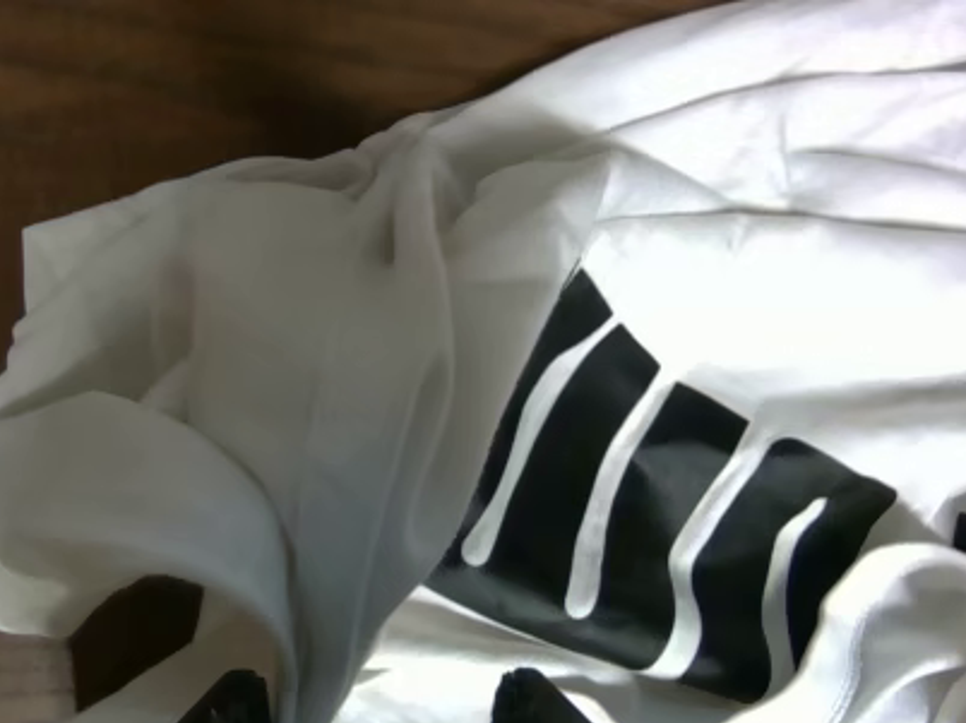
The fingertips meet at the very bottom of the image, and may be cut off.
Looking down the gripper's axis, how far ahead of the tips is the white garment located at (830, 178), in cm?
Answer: around 14.7cm
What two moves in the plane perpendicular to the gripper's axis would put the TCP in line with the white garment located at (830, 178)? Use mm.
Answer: 120mm right / 42mm up
